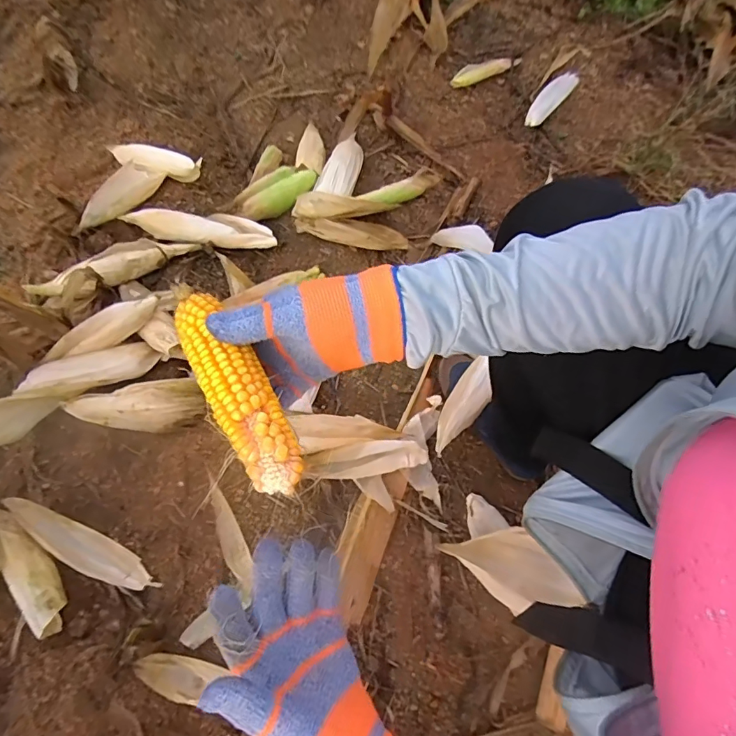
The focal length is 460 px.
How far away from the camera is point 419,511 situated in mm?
699

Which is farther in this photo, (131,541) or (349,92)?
(349,92)

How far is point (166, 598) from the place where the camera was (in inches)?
25.45

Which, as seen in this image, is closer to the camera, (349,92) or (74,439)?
(74,439)

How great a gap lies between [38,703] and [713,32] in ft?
5.586

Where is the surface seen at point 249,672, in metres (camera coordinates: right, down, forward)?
(-0.077, 0.199, 0.303)

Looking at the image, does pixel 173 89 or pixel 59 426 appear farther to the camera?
pixel 173 89

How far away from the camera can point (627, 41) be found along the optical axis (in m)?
1.078

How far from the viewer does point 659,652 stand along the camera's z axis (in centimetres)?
21.3

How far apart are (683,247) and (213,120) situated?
1098 millimetres

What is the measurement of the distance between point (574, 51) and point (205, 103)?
87.3 centimetres

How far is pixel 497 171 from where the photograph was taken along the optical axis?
93.8cm

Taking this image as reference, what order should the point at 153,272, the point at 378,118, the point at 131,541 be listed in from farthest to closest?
the point at 378,118, the point at 153,272, the point at 131,541

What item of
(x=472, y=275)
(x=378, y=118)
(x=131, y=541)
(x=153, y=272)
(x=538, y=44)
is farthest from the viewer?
(x=538, y=44)

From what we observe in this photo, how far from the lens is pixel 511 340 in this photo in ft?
1.050

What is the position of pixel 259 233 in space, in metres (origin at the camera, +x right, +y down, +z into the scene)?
(-0.205, -0.252, 0.872)

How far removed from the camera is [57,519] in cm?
64.5

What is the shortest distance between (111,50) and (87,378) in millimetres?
964

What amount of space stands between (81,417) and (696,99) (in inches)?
50.60

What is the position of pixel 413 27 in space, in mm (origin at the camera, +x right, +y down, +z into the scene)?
(115, -858, 1167)

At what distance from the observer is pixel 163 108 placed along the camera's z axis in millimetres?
1076

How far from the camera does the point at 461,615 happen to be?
649mm

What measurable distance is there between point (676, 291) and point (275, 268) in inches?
29.40
